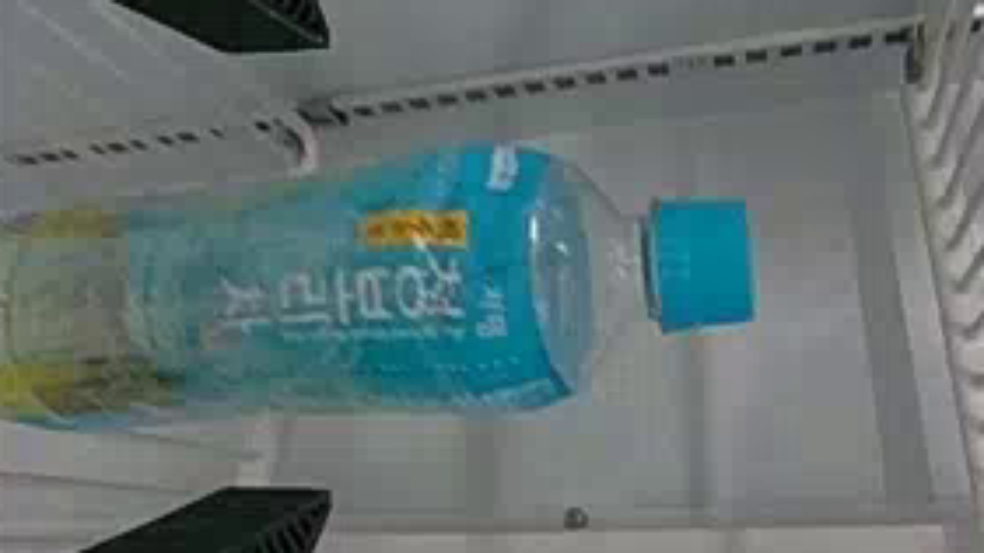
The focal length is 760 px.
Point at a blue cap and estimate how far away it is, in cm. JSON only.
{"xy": [702, 292], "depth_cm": 16.8}
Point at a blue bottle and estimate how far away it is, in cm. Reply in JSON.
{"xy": [428, 285], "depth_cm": 16.2}
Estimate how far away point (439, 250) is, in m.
0.163
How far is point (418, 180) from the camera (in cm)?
17.3
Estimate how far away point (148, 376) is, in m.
0.184
